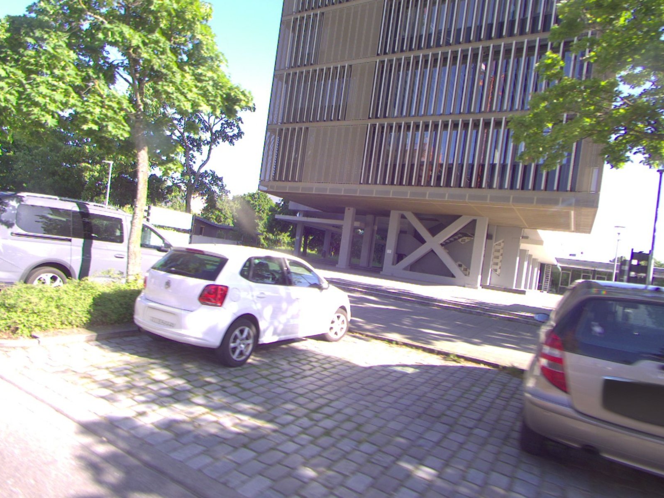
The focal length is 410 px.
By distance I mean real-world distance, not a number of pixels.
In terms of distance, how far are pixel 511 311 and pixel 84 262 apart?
12.1m

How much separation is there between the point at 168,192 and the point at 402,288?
23.5 m

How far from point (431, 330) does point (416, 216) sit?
75.6 ft

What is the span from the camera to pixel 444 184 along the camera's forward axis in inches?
865

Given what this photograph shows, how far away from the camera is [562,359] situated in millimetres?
3254

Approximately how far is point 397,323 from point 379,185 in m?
15.2

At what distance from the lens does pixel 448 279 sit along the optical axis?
86.5ft

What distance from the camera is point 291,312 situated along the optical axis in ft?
19.6

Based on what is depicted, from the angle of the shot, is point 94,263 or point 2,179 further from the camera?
point 2,179

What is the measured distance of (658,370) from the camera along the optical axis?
294cm

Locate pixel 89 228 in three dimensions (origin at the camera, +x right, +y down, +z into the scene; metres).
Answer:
(-5.34, -0.44, 8.99)

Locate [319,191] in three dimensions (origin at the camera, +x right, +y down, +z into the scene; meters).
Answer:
(-0.78, -3.49, 25.94)

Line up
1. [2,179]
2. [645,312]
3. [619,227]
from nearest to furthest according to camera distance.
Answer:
[645,312], [619,227], [2,179]

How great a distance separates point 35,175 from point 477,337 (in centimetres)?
4365

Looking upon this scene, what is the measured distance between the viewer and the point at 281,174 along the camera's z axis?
90.8ft

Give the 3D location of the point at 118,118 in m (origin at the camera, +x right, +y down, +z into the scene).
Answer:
(-3.58, -2.09, 6.90)

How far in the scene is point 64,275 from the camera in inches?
292

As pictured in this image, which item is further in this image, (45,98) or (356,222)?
(356,222)

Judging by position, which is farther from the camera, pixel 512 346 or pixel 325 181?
pixel 325 181

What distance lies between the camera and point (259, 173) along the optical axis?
93.1 feet

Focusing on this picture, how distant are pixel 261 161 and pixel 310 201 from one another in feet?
14.6

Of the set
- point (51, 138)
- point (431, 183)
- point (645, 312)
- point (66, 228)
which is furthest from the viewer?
point (431, 183)

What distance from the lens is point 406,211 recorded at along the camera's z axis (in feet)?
91.1
